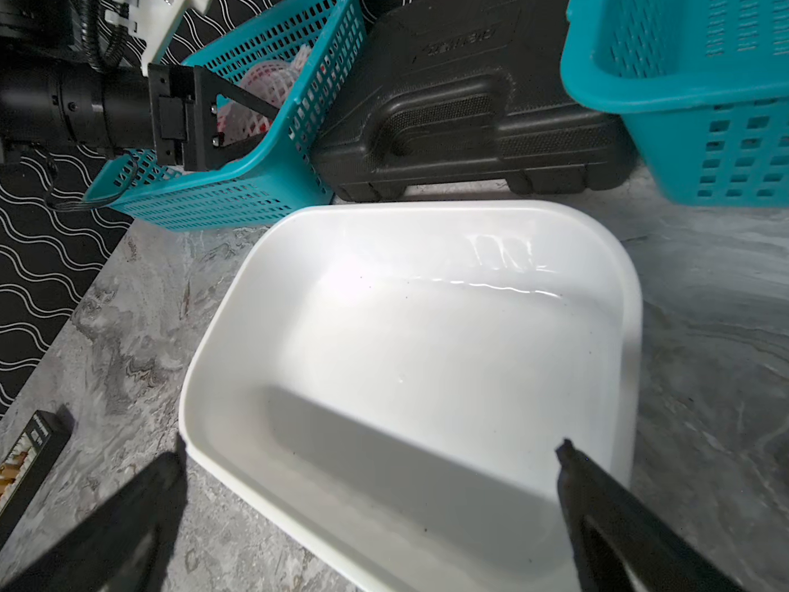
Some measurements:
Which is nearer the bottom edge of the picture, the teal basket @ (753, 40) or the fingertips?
the fingertips
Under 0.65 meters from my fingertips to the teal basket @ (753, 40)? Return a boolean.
true
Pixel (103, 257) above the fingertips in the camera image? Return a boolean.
true
